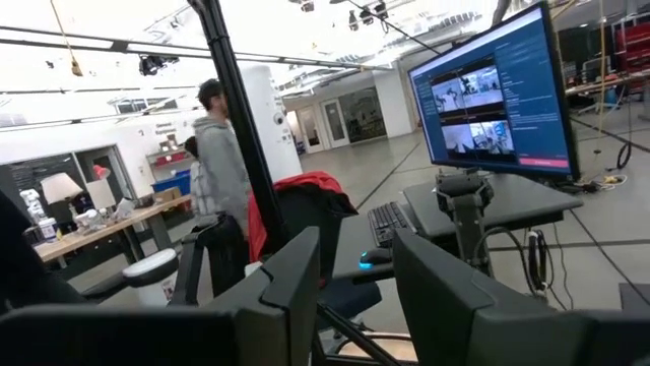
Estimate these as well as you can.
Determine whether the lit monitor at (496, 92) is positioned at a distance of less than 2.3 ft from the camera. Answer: Nope
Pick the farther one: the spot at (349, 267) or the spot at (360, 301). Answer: The spot at (360, 301)
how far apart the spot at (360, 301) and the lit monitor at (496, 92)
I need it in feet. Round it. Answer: 4 ft
